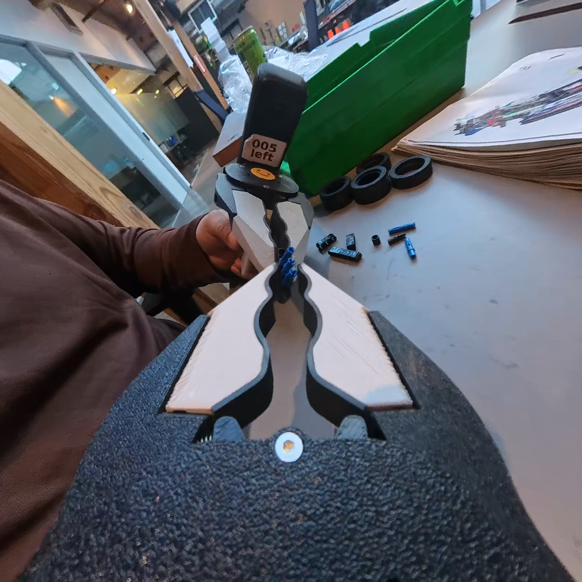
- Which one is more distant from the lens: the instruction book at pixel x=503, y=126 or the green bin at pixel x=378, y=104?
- The green bin.
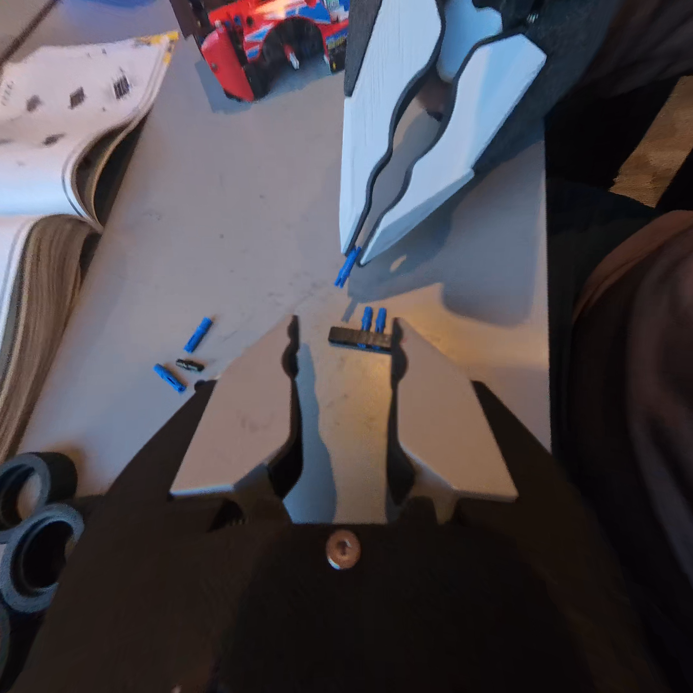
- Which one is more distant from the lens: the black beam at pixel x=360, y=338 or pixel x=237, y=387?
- The black beam at pixel x=360, y=338.
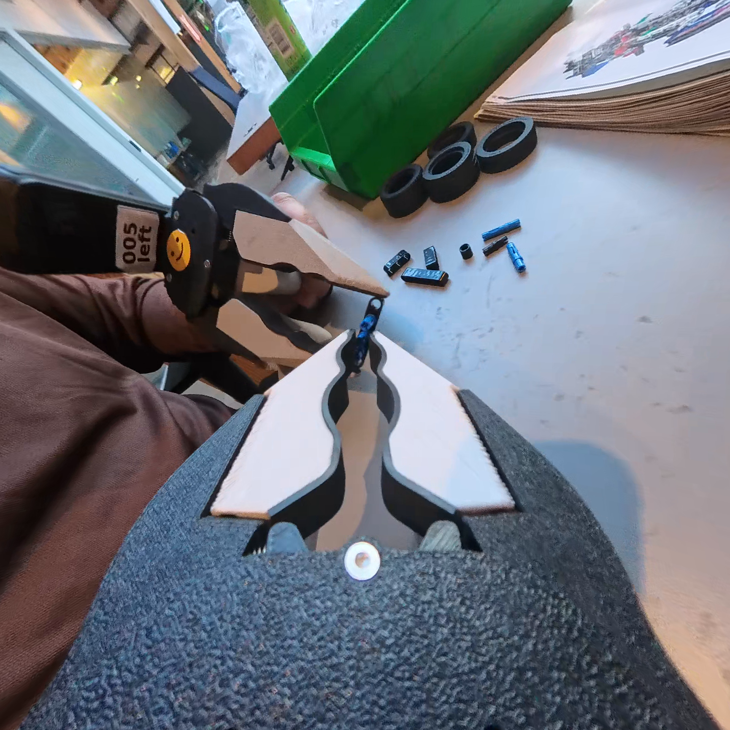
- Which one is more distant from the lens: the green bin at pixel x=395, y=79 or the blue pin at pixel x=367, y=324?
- The green bin.
